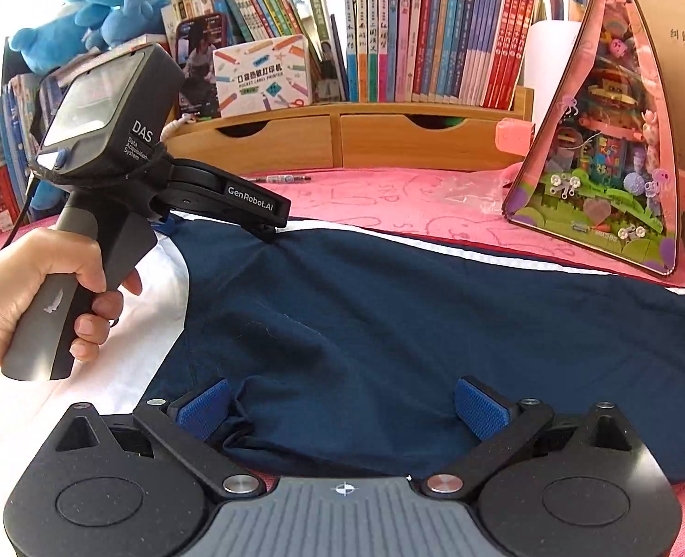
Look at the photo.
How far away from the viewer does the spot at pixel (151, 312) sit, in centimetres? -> approximately 20.7 cm
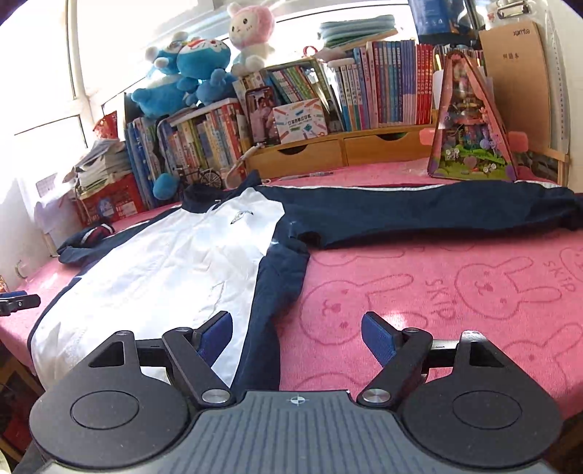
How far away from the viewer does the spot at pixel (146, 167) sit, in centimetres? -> approximately 70.8 cm
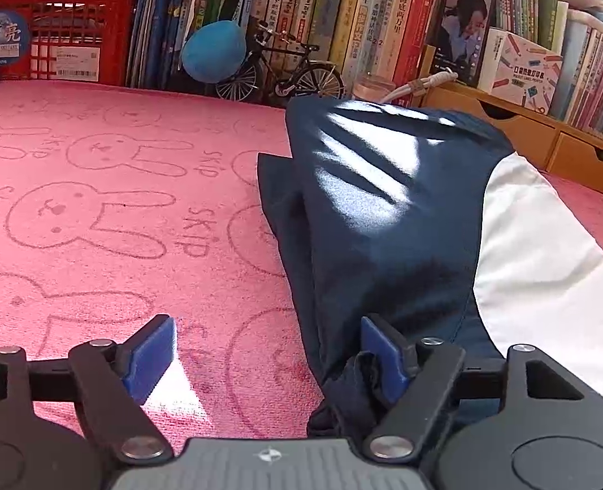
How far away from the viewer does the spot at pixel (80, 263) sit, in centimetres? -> approximately 19.5 cm
